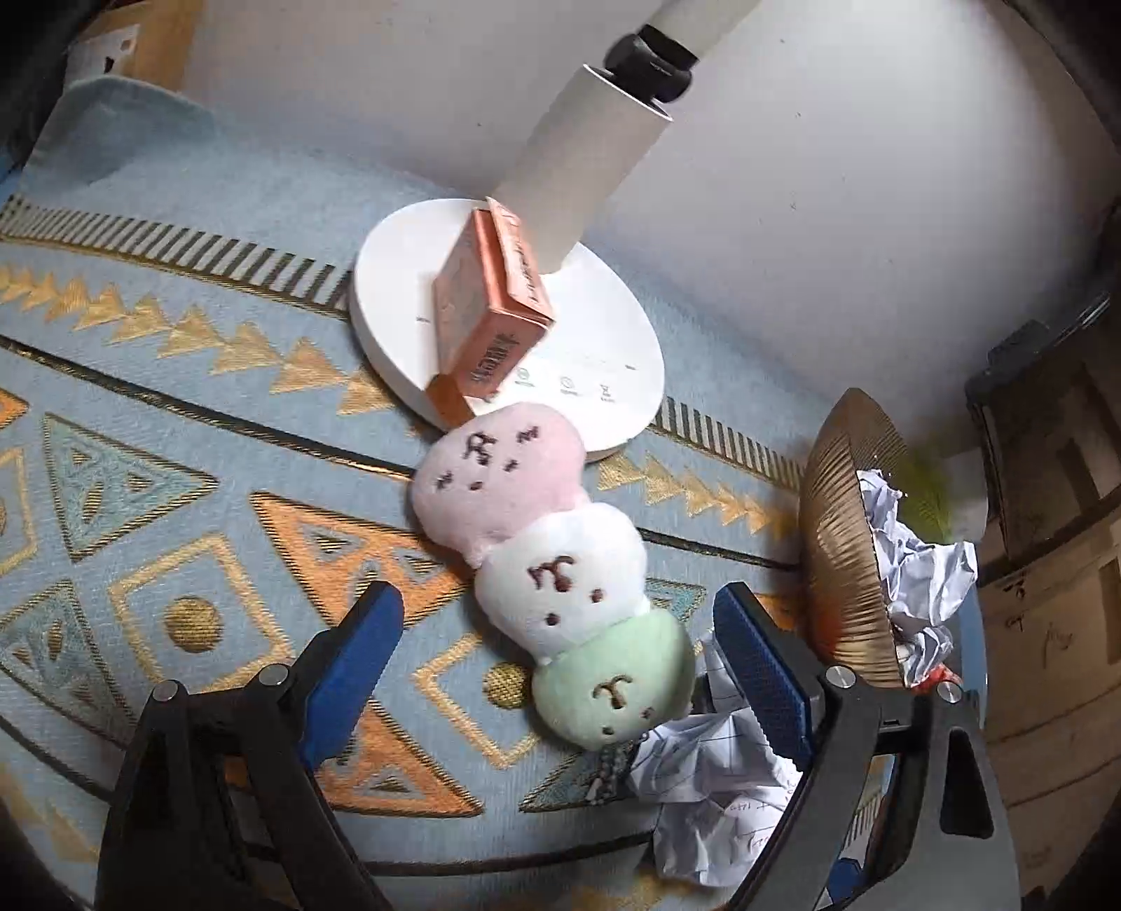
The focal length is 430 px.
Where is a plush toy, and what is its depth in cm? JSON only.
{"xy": [558, 561], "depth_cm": 11.3}
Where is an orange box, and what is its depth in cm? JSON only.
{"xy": [488, 292], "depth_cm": 11.3}
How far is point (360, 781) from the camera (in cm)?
8.7
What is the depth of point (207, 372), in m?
0.111
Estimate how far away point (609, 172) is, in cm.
14.8
